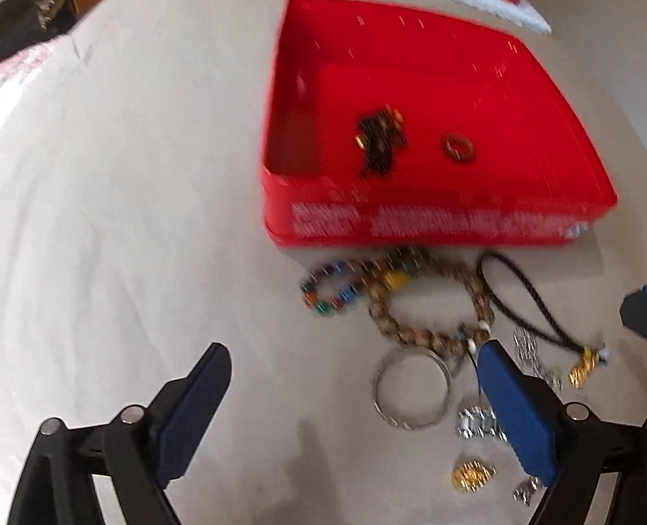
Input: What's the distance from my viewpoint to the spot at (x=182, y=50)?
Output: Approx. 27.9 centimeters
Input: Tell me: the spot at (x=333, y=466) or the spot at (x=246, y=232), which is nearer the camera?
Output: The spot at (x=333, y=466)
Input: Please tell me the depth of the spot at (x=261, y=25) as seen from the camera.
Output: Approx. 30.6 centimeters
